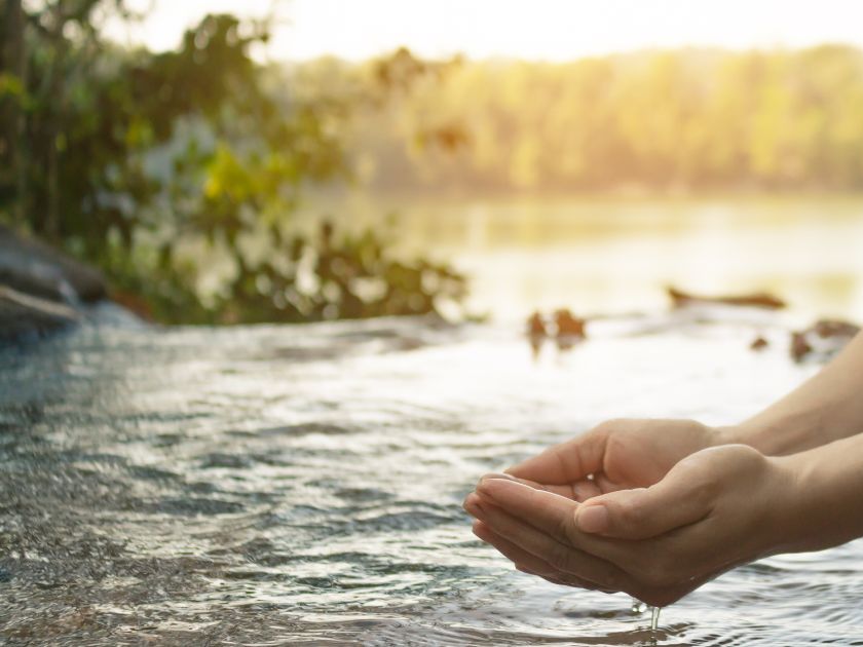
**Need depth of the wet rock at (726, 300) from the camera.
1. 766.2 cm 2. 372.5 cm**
2. 372.5 cm

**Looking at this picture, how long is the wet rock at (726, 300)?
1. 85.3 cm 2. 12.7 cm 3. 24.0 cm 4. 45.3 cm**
3. 24.0 cm

